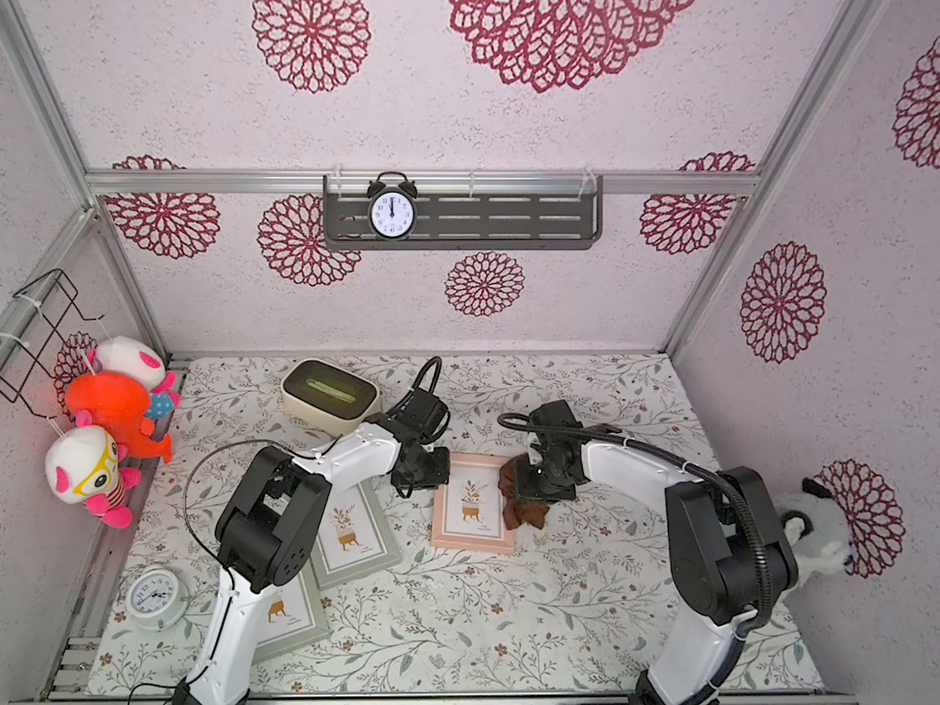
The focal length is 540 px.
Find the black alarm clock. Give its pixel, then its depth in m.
(392, 197), 0.907 m
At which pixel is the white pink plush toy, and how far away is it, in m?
(130, 357), 0.958 m
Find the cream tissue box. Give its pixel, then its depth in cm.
(317, 396), 107.9 cm
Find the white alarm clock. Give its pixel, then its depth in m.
(158, 597), 0.848 m
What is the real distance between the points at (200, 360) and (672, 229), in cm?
103.9
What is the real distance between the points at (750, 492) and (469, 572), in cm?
48.8
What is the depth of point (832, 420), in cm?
83.0
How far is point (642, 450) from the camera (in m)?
0.650
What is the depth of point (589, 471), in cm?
70.2
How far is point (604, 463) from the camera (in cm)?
67.1
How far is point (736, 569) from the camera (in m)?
0.506
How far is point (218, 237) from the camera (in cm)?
104.8
